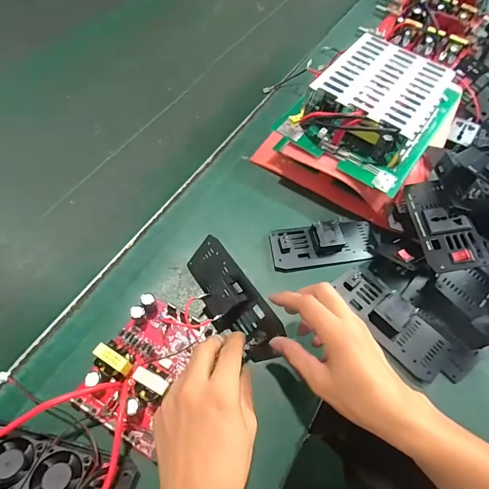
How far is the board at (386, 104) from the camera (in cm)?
46.2
